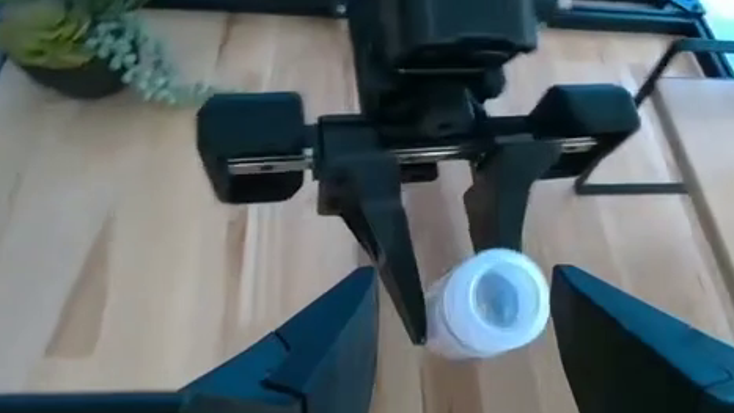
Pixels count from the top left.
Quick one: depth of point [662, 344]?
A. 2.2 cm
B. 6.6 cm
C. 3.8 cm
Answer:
B
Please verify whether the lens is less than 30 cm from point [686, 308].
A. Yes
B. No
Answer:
B
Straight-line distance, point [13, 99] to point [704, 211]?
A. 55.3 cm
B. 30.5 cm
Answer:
A
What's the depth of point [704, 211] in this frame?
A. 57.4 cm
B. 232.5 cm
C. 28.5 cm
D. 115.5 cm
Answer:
C
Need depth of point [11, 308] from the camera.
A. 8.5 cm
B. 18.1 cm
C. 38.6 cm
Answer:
C
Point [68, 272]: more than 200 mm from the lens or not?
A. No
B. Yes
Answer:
B
